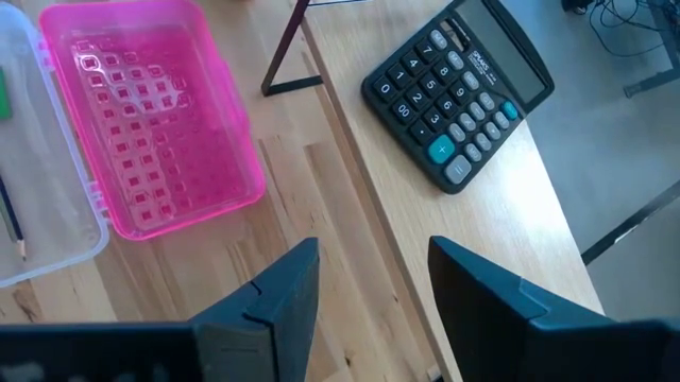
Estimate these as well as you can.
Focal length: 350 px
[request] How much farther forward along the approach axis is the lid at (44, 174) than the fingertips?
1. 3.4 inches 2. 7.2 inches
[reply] 2. 7.2 inches
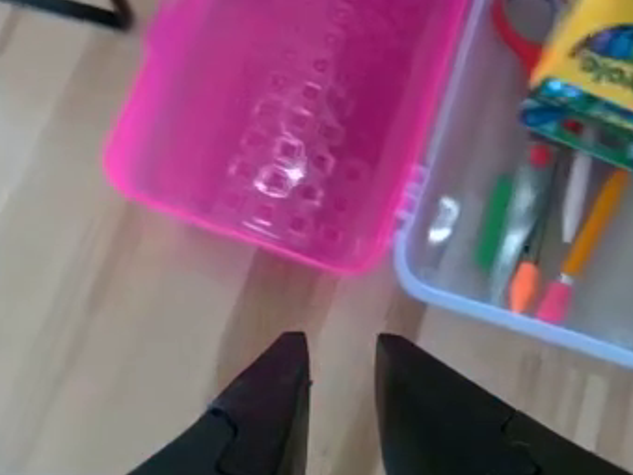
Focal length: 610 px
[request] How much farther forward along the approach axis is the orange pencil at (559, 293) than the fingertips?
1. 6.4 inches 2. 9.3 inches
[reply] 1. 6.4 inches
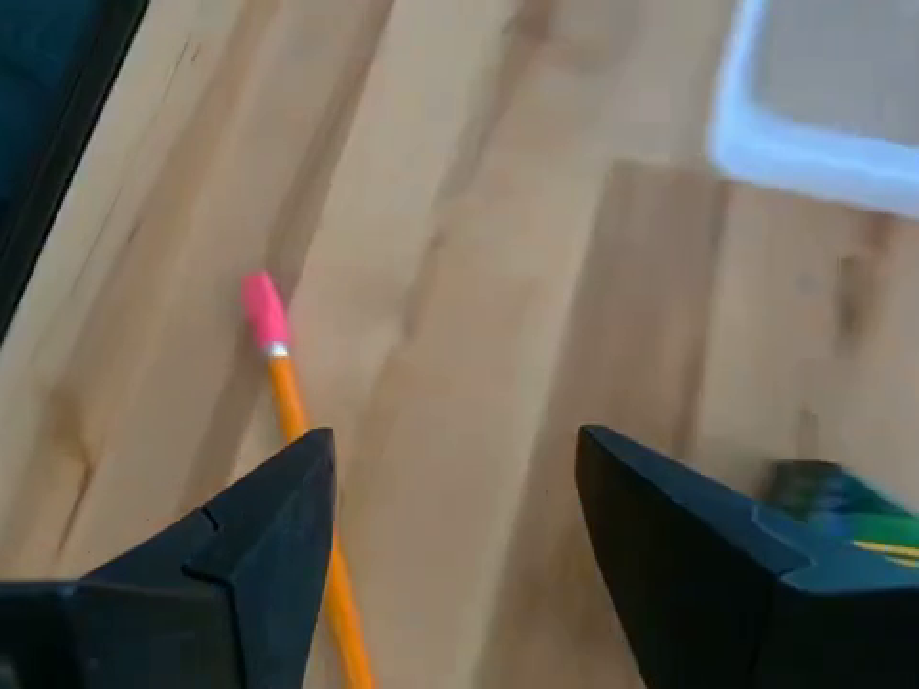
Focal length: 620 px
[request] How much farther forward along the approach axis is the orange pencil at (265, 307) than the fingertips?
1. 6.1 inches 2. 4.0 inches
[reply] 2. 4.0 inches
